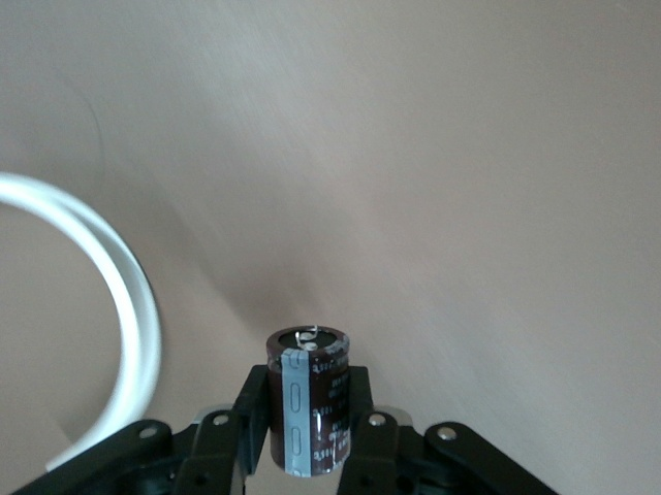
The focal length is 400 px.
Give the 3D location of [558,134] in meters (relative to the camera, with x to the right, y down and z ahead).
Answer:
(0.115, -0.060, 0.204)

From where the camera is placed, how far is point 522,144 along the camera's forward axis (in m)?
0.204

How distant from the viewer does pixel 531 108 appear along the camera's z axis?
0.662 feet

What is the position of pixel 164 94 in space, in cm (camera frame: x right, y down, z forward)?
(-8.5, -7.9, 20.0)

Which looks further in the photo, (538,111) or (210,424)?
(538,111)

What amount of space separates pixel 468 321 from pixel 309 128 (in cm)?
13.1

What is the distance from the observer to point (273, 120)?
20.2 cm

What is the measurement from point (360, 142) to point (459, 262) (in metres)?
0.081

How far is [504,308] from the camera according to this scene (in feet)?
0.702

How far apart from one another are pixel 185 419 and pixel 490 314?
0.176 meters

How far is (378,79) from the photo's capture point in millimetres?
200

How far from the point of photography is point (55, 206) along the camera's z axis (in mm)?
184

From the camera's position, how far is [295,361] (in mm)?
130

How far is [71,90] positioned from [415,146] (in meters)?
0.176

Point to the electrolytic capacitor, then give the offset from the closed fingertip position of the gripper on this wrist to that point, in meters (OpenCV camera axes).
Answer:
[308, 407], offset (0.002, -0.010, -0.032)

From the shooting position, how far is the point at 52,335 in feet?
0.702

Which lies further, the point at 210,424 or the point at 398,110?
the point at 398,110
